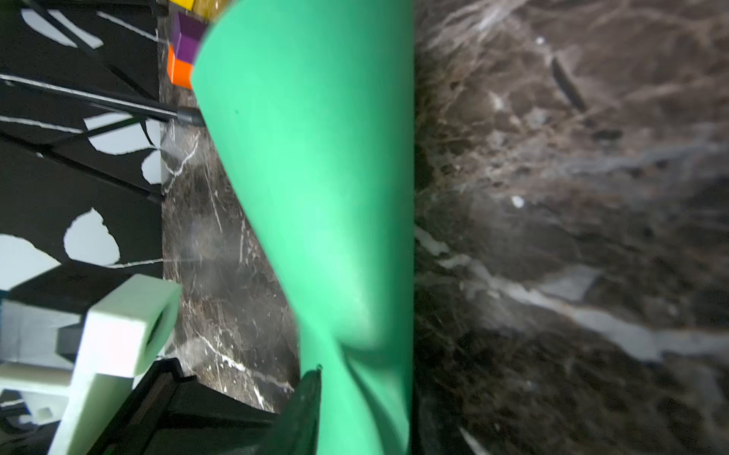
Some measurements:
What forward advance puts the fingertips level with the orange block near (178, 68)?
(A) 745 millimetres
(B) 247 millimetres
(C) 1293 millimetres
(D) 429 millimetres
(B) 247 millimetres
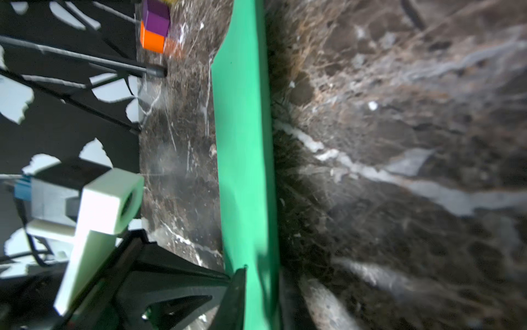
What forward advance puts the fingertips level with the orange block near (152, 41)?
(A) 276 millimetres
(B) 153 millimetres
(A) 276 millimetres
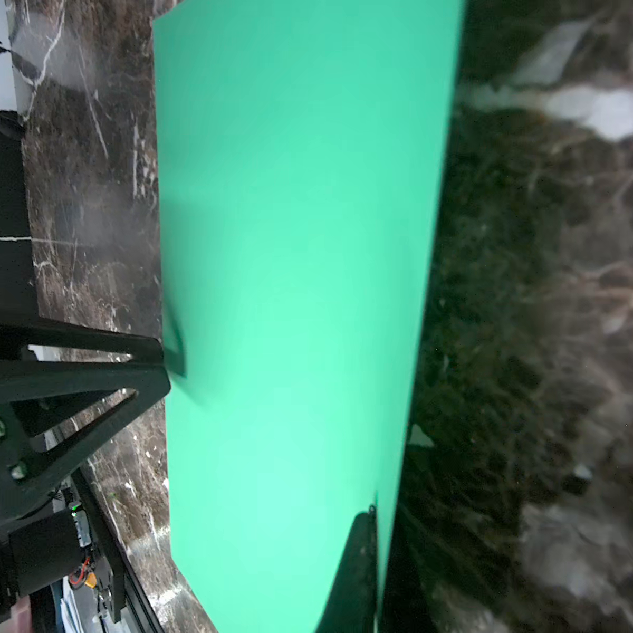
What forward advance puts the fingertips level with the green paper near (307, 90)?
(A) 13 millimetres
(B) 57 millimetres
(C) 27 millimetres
(B) 57 millimetres
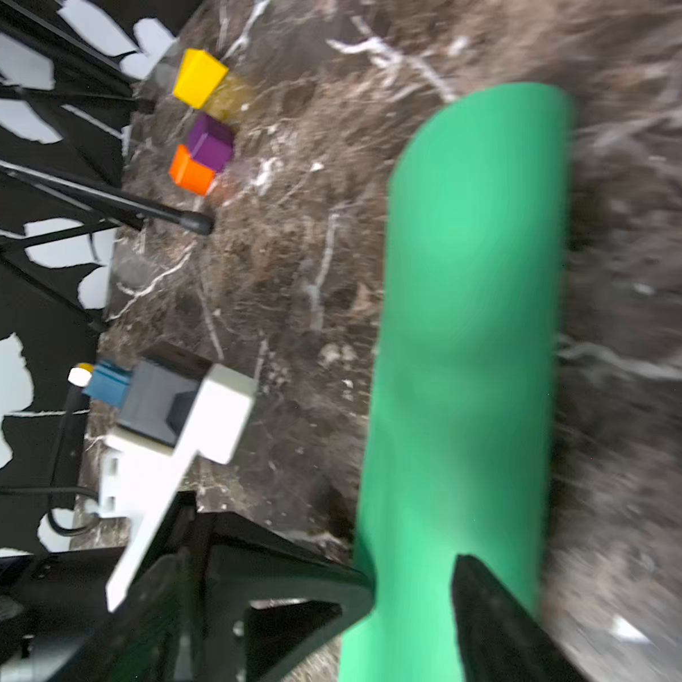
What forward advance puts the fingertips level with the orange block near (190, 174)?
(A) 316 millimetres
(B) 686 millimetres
(A) 316 millimetres
